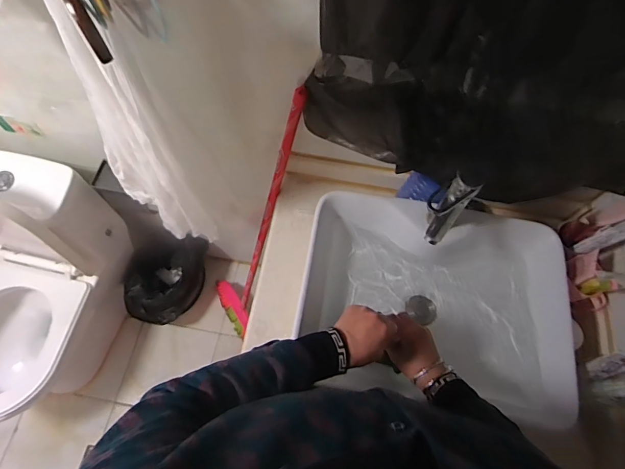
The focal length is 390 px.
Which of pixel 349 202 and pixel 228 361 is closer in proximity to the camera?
pixel 228 361

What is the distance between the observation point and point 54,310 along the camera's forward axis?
1.02 m

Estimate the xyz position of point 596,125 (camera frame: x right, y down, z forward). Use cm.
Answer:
(40.2, -15.4, 55.8)

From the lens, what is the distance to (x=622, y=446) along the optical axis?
1.950 feet

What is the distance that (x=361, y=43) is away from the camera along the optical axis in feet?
1.71

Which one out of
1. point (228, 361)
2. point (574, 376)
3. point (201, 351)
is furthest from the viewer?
point (201, 351)

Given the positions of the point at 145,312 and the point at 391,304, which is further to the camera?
the point at 145,312

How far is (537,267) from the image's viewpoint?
2.286 ft

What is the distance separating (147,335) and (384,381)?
3.054 ft

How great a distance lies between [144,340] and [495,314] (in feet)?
3.55

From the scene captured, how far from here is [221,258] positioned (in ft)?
4.51

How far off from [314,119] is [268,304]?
35.0 cm

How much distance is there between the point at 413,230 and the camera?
73.2cm

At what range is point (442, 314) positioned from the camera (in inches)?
28.29

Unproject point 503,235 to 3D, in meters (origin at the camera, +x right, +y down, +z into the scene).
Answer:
(0.351, 0.001, 0.724)

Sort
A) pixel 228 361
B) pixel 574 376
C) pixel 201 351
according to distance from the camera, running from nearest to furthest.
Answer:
1. pixel 228 361
2. pixel 574 376
3. pixel 201 351

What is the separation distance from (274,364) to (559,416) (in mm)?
444

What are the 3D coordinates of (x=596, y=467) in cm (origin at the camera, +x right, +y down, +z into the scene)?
(41.4, 33.9, 57.5)

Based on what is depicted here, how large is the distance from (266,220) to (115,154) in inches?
13.37

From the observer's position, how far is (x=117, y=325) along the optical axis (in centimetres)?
126.6

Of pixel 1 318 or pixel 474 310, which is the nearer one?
pixel 474 310

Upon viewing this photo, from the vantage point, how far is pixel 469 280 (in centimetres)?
72.4

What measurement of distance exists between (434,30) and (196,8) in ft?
1.51
